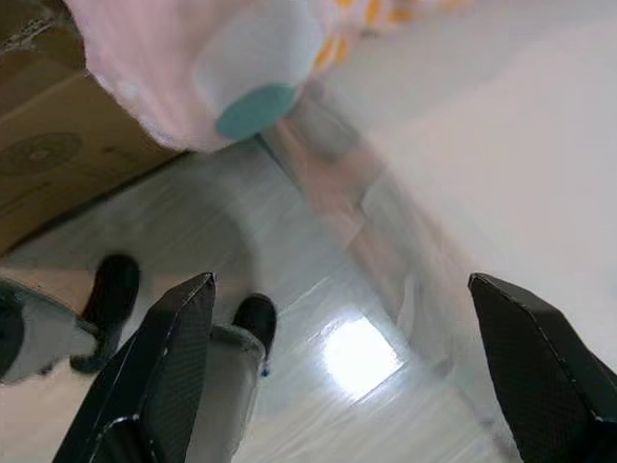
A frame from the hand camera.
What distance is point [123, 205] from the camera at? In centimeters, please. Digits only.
66.9
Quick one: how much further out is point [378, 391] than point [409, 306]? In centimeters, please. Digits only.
33.4
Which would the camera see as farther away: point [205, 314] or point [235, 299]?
point [235, 299]
